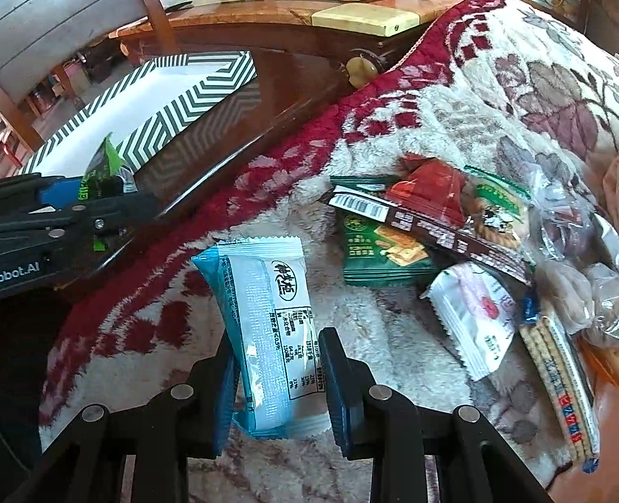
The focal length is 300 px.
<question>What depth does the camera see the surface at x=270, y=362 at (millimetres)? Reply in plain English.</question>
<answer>As far as I can tell, the surface at x=270, y=362 is 93 mm from the camera.</answer>
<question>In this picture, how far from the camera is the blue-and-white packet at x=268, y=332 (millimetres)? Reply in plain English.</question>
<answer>Along the camera's viewing axis, the blue-and-white packet at x=268, y=332 is 97 mm out.</answer>
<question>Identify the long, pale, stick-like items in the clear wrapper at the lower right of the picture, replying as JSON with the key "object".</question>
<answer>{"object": "packet of biscuit sticks"}</answer>
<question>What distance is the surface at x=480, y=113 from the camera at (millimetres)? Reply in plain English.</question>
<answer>Looking through the camera, the surface at x=480, y=113 is about 268 mm away.</answer>
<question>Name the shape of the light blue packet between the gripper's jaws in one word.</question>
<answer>Rectangular</answer>
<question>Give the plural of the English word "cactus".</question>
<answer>Cacti or cactuses</answer>
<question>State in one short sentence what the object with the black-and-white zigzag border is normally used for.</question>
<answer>It is normally used for holding or carrying items.</answer>
